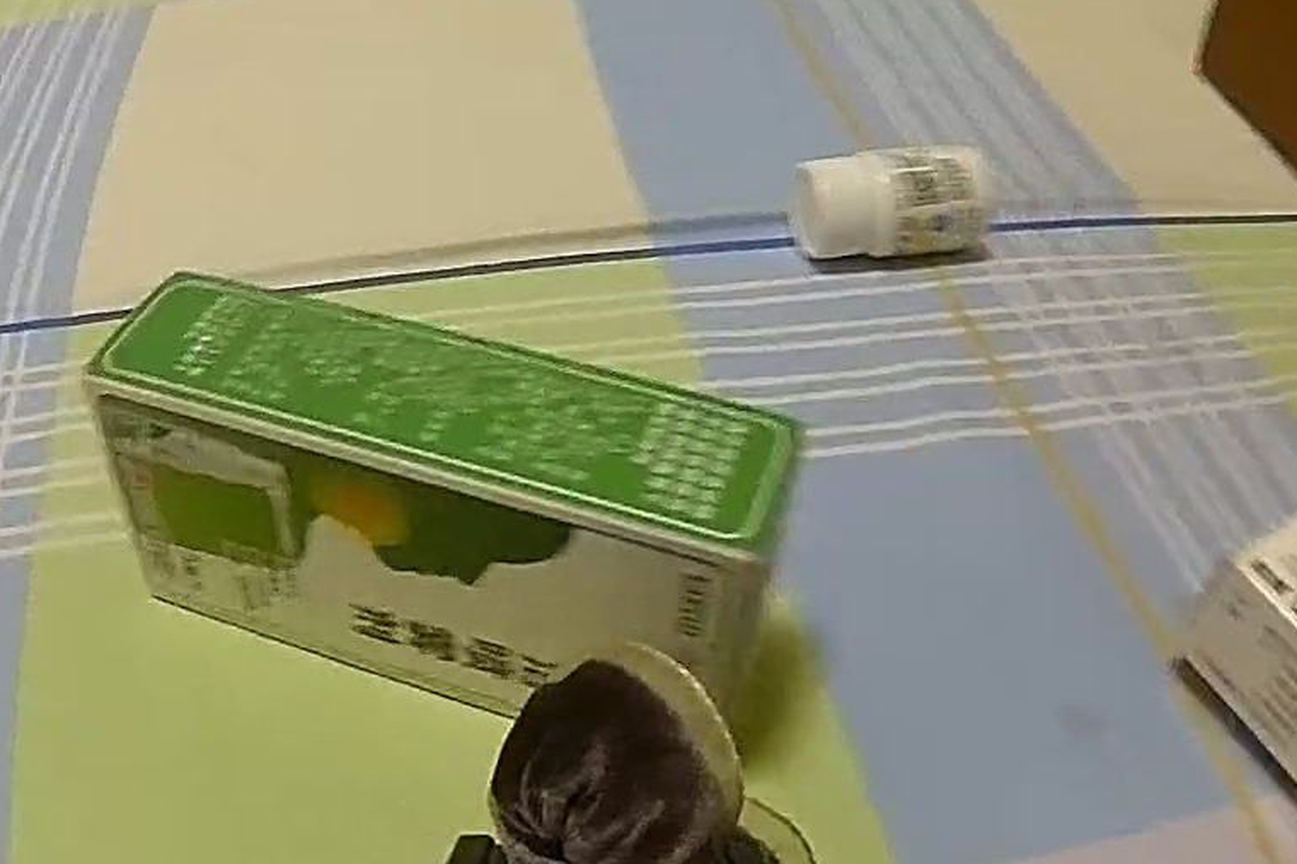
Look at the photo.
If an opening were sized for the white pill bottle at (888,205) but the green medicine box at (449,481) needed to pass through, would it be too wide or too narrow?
Too narrow

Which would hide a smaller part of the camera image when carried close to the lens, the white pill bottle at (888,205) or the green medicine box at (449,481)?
The white pill bottle

